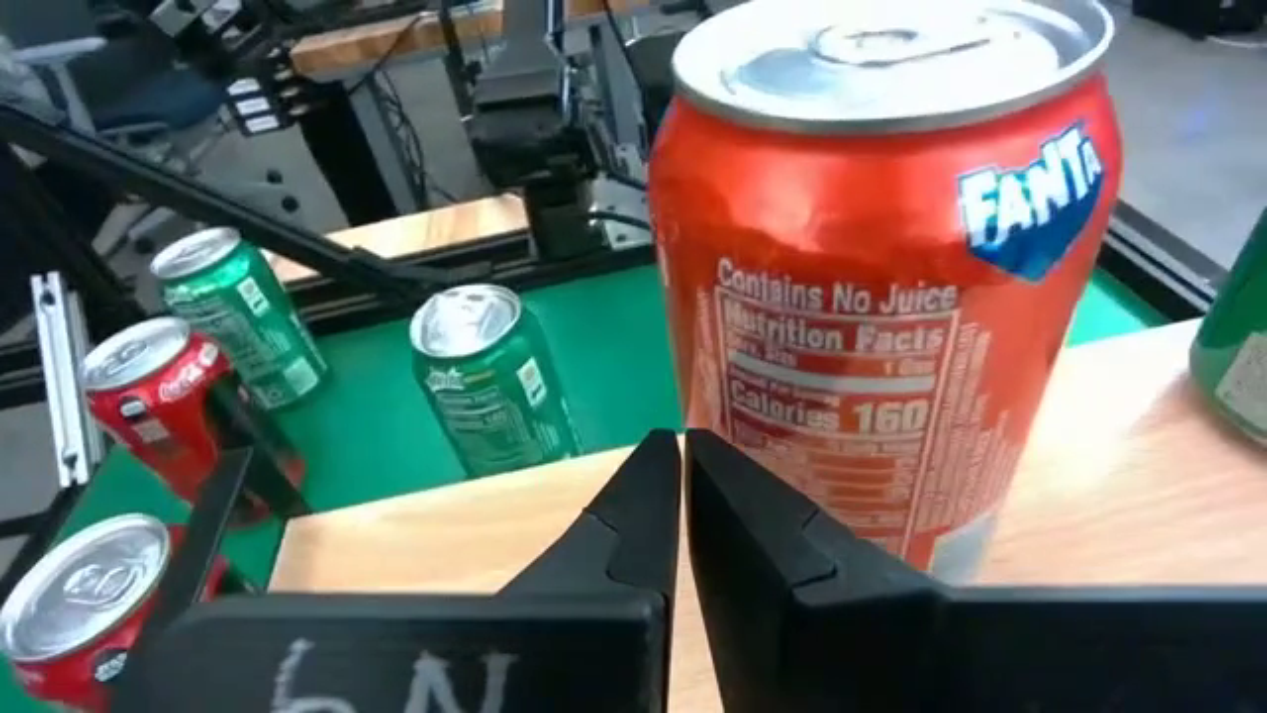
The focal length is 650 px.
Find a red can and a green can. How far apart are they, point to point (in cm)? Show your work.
Red can: at (173, 407), depth ~ 32.0 cm
Green can: at (218, 280), depth ~ 39.3 cm
Difference across the image ~ 7.6 cm
Depth difference = 39.3 - 32.0 = 7.3 cm
Total distance = sqrt(difference across the image**2 + depth difference**2) = sqrt(7.6**2 + 7.3**2) = 10.5 cm
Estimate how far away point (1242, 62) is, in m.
2.258
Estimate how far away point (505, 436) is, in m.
0.309
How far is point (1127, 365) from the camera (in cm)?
18.9
